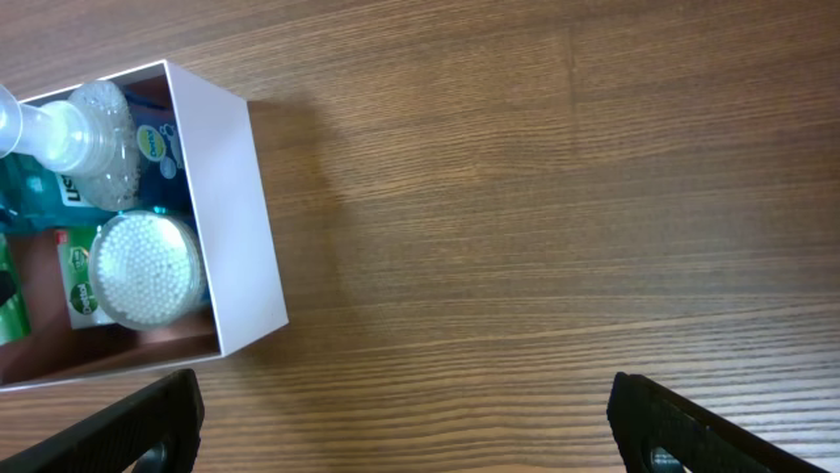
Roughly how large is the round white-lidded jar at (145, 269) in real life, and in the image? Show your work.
True size ≈ 7.8 cm
Edges: (134, 212), (157, 326)
Apparent size = sqrt((157 - 134)^2 + (326 - 212)^2) = 116 px
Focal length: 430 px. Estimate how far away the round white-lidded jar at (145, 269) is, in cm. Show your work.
Distance = focal length * true size / apparent size = 430 * 7.8 / 116 = 28.9 cm
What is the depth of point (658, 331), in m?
0.310
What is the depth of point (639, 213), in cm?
30.9
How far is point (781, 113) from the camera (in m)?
0.292
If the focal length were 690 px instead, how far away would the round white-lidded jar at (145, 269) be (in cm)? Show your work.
Distance = focal length * true size / apparent size = 690 * 7.8 / 116 = 46.4 cm
